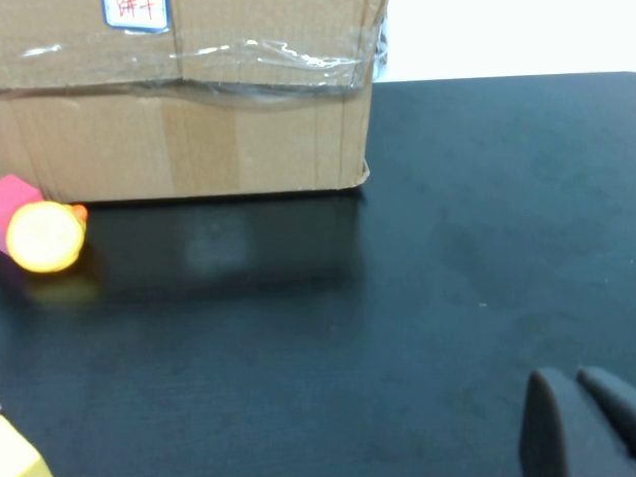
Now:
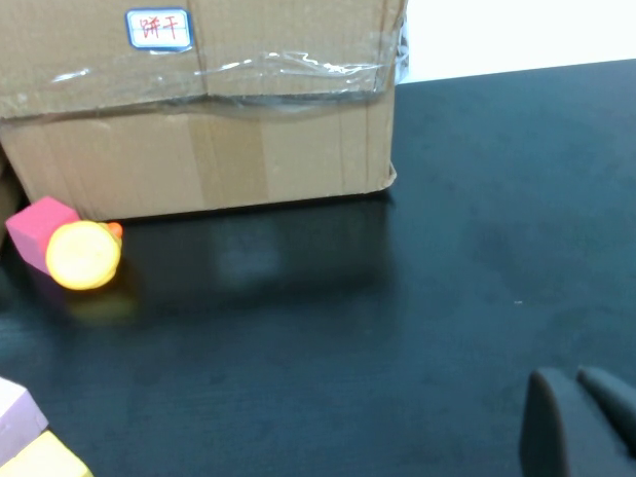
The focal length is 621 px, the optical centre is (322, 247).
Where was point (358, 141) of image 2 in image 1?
[333, 136]
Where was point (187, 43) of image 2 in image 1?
[164, 25]
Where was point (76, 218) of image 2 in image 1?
[40, 198]
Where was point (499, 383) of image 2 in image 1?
[461, 384]
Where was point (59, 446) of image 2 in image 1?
[12, 431]
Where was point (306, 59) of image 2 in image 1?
[285, 49]
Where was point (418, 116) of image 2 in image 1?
[394, 115]
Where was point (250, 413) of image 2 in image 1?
[210, 405]
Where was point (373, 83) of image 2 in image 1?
[351, 79]
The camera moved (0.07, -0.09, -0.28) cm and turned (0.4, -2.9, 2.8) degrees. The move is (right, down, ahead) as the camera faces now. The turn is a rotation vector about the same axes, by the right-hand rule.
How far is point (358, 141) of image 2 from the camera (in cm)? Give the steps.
In image 1: (333, 136)
Lens distortion: small
Corrected for the turn = (333, 136) rotated by (-0.4, 2.9, -2.8) degrees = (359, 139)
Shift in y = 139 - 141 = -2 px, too small to triangulate
Depth ~ 46.3 cm
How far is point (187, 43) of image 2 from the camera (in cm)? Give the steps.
In image 1: (164, 25)
Lens distortion: small
Corrected for the turn = (164, 25) rotated by (-0.4, 2.9, -2.8) degrees = (187, 40)
Shift in y = 40 - 43 = -3 px, too small to triangulate
Depth ~ 39.2 cm
